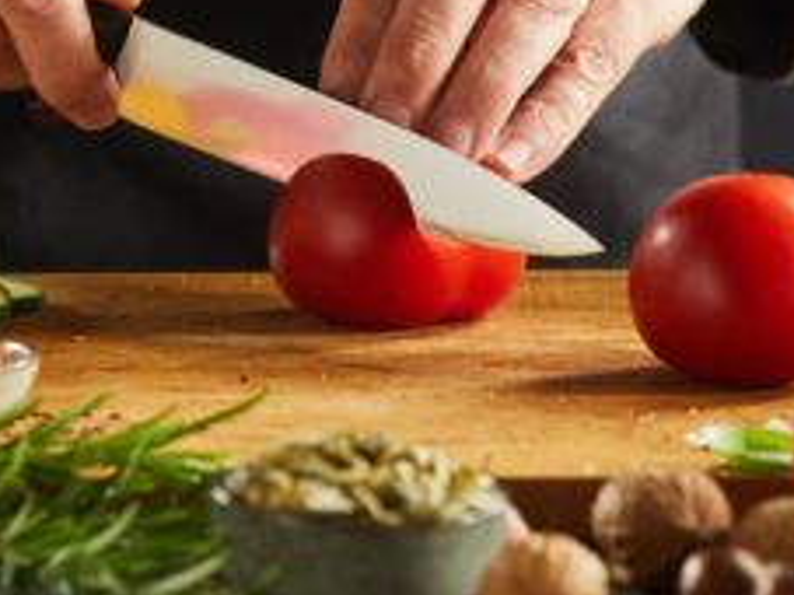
The Euclidean distance from the bowl of pumpkin seed seen at (358, 533) to point (470, 243) measures 29.1 cm.
Comparing how far the knife seen at (309, 134) and the bowl of pumpkin seed seen at (358, 533) are from the camera, the nearer is the bowl of pumpkin seed.
Seen from the camera, the rosemary sprig seen at (61, 516) lies at a depth of 75.1 cm.
The estimated depth of point (78, 246) from the camera is 119.2 cm.
From the viewpoint of this photo, point (383, 36) is 101.4 cm away.
From the viewpoint of this photo, point (470, 243) is 97.8 cm away.
